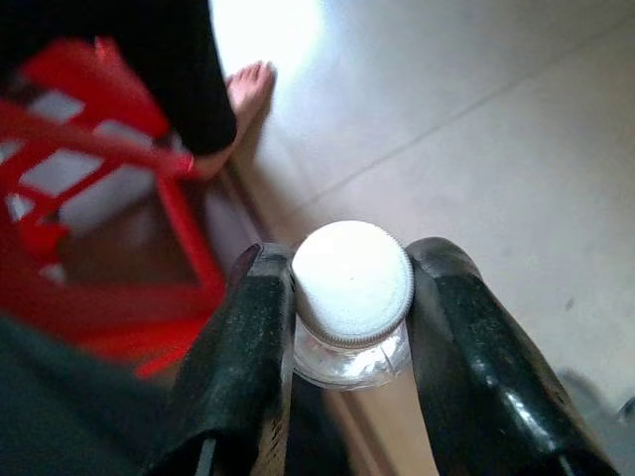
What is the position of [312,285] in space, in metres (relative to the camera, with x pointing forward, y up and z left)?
(0.087, -0.010, 0.002)

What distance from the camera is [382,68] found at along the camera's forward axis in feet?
2.31

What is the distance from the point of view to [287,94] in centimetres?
73.4

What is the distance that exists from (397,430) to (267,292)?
65.7cm

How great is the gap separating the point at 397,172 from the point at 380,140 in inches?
2.48

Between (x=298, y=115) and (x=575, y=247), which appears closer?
(x=575, y=247)

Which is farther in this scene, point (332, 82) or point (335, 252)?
point (332, 82)

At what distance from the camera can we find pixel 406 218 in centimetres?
67.5

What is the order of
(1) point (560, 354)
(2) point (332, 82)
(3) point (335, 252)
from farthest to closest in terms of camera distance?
(2) point (332, 82)
(1) point (560, 354)
(3) point (335, 252)

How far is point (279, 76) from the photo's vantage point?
741 mm

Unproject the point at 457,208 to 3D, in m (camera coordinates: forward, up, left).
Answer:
(0.660, 0.048, -0.223)

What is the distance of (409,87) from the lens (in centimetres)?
69.3

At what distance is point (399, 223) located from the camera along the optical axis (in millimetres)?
677

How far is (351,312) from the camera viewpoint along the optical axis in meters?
0.09

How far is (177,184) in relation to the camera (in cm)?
67.2

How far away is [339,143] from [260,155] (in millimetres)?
146

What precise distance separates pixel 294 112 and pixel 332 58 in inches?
4.69
